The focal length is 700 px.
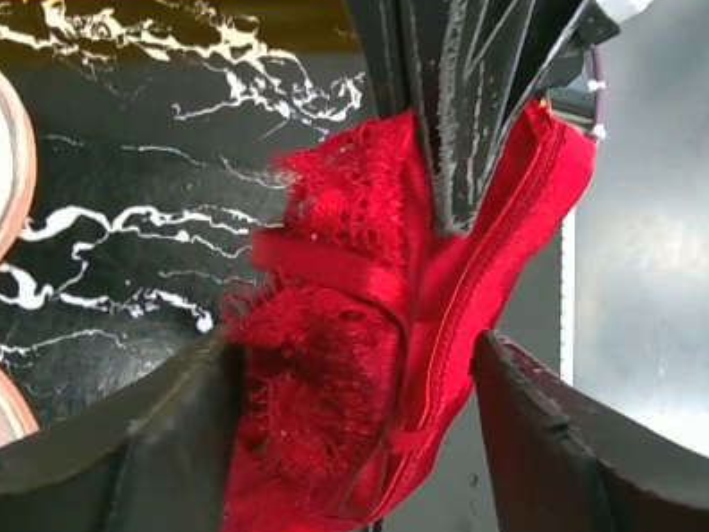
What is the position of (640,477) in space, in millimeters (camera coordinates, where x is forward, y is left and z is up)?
(70, -29, -21)

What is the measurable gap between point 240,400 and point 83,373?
0.945 ft

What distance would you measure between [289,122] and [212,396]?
0.372 meters

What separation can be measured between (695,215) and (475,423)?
0.857 feet

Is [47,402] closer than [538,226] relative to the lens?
No

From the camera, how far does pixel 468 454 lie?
44.6 cm

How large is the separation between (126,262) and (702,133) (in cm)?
47.0

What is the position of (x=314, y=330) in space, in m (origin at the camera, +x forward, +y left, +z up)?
(0.120, 0.007, -0.011)

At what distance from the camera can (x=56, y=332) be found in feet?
1.306

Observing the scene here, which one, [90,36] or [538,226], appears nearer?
[538,226]

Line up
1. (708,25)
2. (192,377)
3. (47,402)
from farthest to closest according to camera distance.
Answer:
1. (708,25)
2. (47,402)
3. (192,377)

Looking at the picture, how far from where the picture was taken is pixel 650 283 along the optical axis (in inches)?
20.52

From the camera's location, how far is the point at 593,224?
52.0 cm

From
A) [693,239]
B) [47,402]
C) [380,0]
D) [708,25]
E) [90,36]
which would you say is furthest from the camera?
[708,25]

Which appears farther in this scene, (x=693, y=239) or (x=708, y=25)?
(x=708, y=25)

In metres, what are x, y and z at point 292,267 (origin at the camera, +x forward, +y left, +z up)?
(0.124, 0.011, 0.000)

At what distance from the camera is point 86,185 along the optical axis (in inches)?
16.67

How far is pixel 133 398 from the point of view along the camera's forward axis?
10.0 cm

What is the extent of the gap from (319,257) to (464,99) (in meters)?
0.047

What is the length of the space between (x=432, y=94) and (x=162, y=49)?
1.205 feet

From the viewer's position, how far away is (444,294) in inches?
6.69

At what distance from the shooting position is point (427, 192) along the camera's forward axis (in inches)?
5.89

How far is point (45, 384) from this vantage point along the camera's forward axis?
390 mm
